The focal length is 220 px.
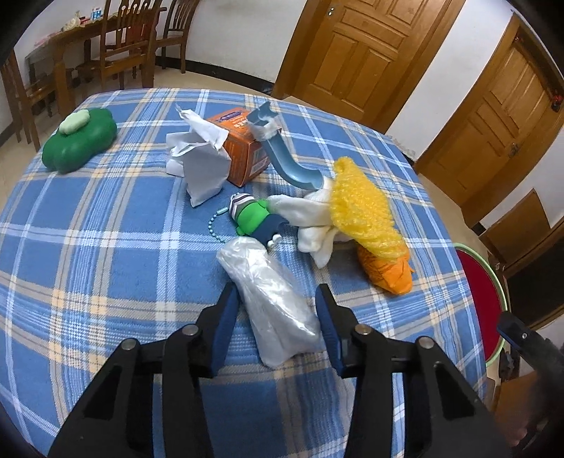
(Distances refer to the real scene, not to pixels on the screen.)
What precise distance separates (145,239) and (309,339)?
4.73 inches

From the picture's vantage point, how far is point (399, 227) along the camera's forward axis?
0.209m

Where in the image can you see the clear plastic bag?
[271,296]

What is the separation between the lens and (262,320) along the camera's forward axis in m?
0.106

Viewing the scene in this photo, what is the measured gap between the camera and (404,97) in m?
1.162

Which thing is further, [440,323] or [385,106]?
[385,106]

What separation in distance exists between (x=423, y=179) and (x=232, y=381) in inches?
84.49

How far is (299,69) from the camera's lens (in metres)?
1.469

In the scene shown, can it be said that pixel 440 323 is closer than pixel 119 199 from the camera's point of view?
No

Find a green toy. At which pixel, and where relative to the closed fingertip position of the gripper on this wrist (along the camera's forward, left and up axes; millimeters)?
(252,217), offset (9, 17, 45)

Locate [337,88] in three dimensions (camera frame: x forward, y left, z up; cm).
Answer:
(150.9, -49.3, 124.0)

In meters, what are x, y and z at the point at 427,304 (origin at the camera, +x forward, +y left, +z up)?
(0.164, -0.142, -0.068)

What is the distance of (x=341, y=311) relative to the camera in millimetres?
92

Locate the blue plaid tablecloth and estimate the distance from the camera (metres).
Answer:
[105,218], 0.122 metres

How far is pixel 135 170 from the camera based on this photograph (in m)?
0.152

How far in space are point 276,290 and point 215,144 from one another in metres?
0.090

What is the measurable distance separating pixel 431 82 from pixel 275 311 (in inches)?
69.67

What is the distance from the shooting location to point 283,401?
0.098 metres

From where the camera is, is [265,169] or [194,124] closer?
[194,124]

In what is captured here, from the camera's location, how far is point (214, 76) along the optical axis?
1589 millimetres
